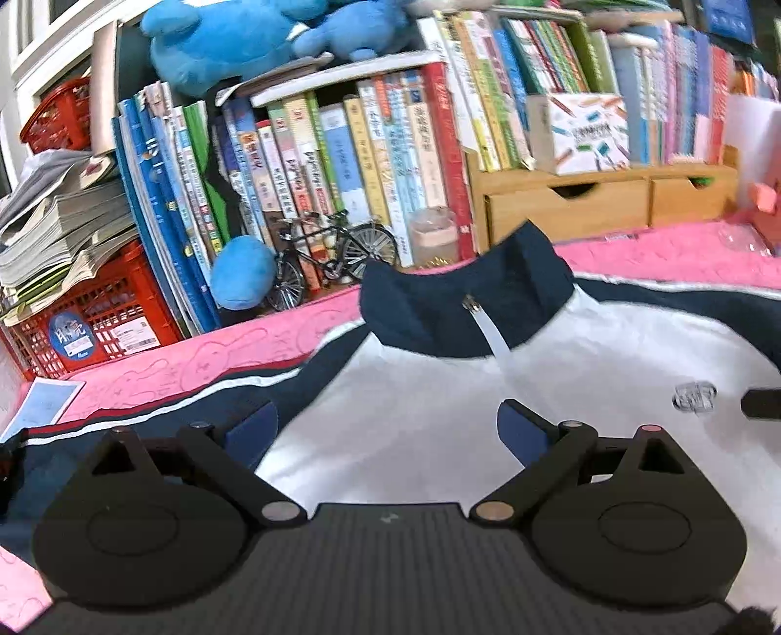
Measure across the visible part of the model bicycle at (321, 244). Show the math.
Real size ≈ 7.9 cm
Edges: (309, 214), (335, 280)
Apparent size = √((335 - 309)² + (280 - 214)²) = 71 px
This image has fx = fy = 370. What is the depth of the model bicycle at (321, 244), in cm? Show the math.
Depth = focal length × real size / apparent size = 370 × 7.9 / 71 = 41.2 cm
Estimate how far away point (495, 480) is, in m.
0.168
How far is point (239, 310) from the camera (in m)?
0.357
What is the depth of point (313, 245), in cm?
39.6
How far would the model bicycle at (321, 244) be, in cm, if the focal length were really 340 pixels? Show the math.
Depth = focal length × real size / apparent size = 340 × 7.9 / 71 = 37.8 cm
